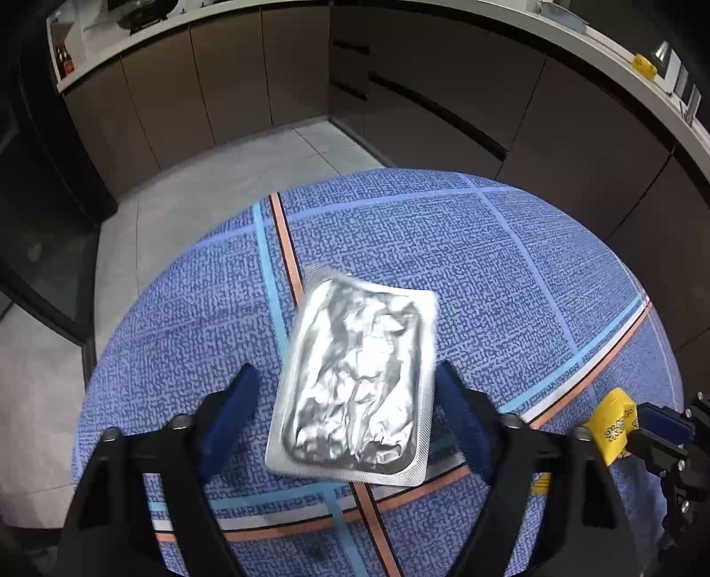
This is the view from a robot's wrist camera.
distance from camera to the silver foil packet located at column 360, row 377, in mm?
~113 millimeters
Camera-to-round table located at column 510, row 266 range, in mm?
~151 millimeters
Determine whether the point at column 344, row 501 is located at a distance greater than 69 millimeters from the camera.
yes
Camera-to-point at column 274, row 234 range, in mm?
~151 millimeters
